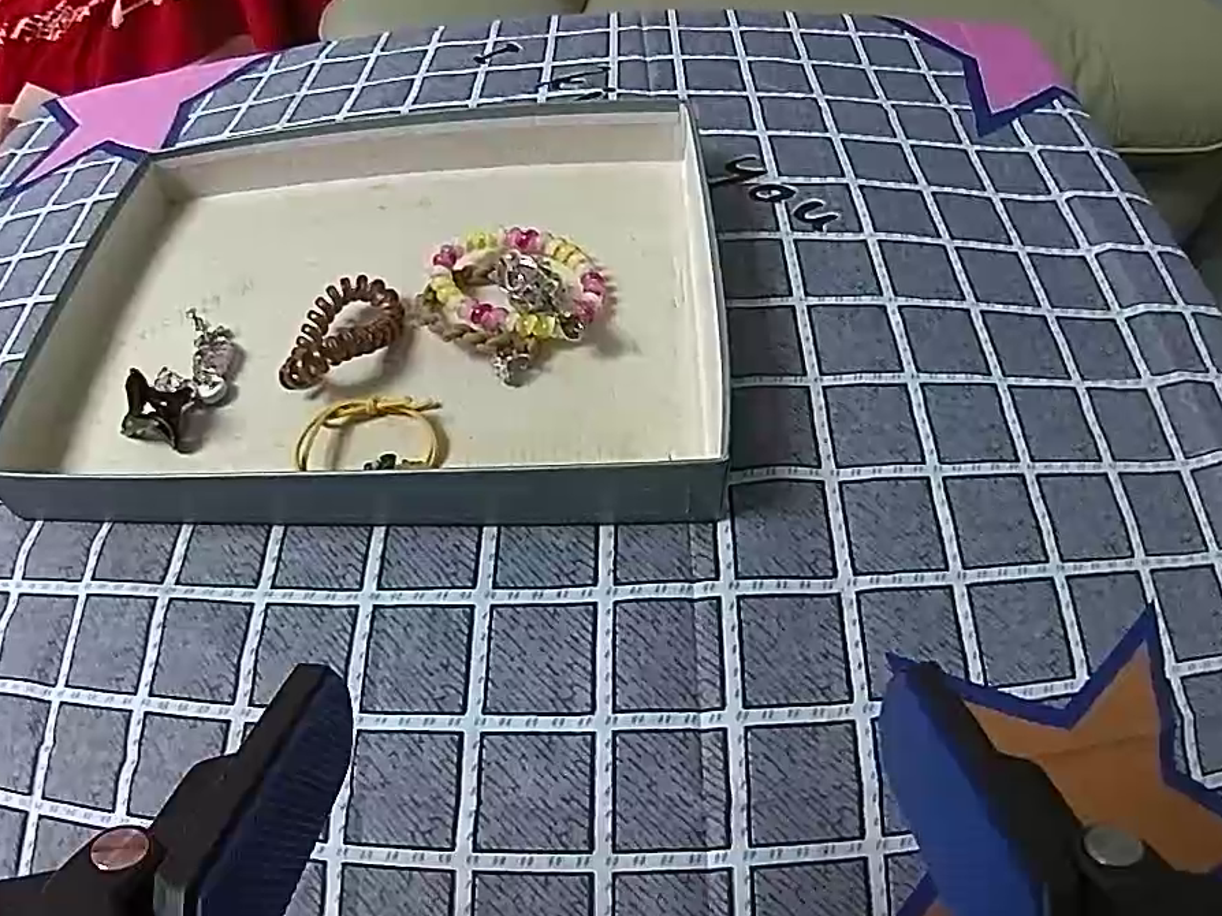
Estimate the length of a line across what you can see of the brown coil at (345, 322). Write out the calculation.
Physical span ≈ 4.9 cm
Endpoints: (293, 348), (400, 296)
Span in the image = sqrt((400 - 293)^2 + (348 - 296)^2) = 119 px
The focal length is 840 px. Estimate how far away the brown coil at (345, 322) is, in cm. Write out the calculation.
Depth = focal length * physical span / span in the image = 840 * 4.9 / 119 = 34.6 cm
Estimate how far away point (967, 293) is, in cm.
34.8
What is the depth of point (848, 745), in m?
0.238
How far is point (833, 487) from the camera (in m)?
0.292
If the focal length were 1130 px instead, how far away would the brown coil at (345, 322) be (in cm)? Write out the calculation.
Depth = focal length * physical span / span in the image = 1130 * 4.9 / 119 = 46.5 cm
